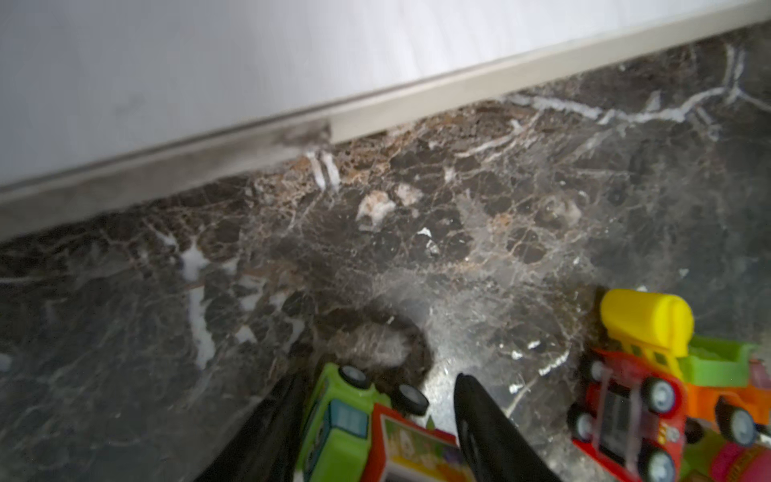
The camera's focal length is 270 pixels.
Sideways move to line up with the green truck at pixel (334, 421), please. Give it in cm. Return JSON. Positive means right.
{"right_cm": -1.2}
